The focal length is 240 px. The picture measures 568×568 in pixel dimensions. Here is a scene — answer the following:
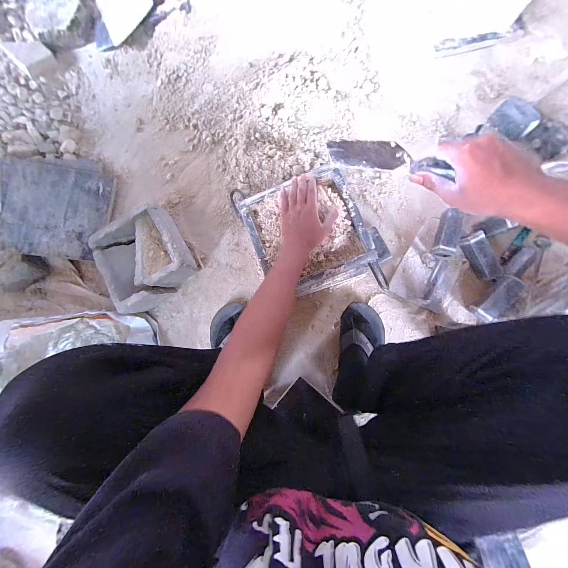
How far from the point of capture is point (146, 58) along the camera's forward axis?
725 mm

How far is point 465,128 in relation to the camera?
66.1 cm

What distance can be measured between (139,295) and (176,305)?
10.2 centimetres

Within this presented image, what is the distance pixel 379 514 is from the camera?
0.196m

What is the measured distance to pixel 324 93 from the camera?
68.3 cm

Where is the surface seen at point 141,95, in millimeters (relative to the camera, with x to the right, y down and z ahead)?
(-423, -558, 725)

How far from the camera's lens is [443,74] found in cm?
67.4

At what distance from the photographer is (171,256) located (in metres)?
0.578

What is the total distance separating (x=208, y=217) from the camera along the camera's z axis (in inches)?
26.70

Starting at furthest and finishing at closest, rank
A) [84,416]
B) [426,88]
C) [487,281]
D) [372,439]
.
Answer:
[426,88]
[487,281]
[372,439]
[84,416]

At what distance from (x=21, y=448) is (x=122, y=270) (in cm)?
47.0

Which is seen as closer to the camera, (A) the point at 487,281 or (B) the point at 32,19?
(A) the point at 487,281

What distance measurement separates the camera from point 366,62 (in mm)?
678

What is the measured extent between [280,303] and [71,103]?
92.9 centimetres

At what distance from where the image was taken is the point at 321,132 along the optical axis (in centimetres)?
67.4

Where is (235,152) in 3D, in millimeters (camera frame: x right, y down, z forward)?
(-133, -357, 667)

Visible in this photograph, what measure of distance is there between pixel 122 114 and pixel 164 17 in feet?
0.936

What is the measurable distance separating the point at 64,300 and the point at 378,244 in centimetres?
89.1

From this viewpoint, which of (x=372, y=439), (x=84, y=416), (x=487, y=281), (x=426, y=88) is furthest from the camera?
(x=426, y=88)

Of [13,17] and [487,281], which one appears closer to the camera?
[487,281]

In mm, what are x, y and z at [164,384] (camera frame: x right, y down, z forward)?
(-177, 148, 360)

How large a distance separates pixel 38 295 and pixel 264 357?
773 millimetres

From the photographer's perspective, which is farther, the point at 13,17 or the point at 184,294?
the point at 13,17
